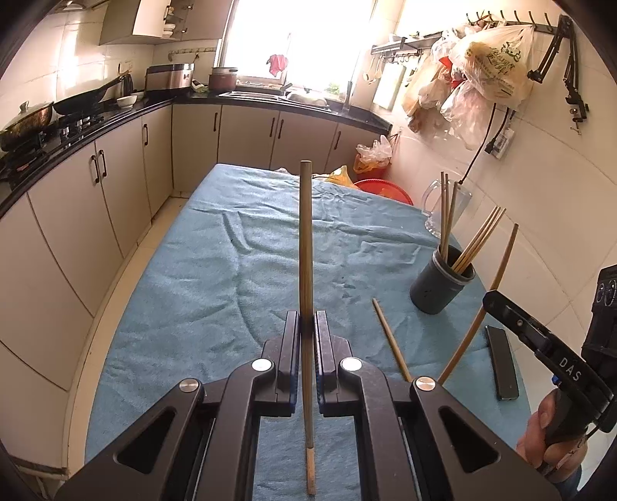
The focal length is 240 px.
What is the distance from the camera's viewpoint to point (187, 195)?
62.88 inches

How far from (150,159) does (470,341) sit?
1554 millimetres

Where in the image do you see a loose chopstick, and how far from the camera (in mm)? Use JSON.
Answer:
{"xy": [391, 339], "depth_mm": 306}

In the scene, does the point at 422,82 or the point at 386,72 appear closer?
the point at 422,82

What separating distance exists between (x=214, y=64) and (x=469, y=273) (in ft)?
6.90

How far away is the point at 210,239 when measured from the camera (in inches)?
14.44

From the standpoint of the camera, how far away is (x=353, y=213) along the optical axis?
1.765 ft

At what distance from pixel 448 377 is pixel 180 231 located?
0.49 meters

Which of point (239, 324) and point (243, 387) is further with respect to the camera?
point (239, 324)

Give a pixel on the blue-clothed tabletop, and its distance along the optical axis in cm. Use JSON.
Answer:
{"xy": [216, 269], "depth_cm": 32.6}

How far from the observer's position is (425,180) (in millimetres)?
938

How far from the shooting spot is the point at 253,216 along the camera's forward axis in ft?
1.43

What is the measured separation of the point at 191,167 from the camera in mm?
1440

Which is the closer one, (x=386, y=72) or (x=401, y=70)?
(x=401, y=70)

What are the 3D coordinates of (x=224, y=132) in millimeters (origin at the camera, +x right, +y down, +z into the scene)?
(-521, -790, 1296)

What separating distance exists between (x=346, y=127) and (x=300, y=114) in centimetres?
29.6

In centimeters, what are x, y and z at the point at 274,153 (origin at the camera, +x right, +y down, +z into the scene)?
(-20.6, -67.2, 142.4)

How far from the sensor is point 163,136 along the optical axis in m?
1.15

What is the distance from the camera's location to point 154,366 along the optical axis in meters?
0.20
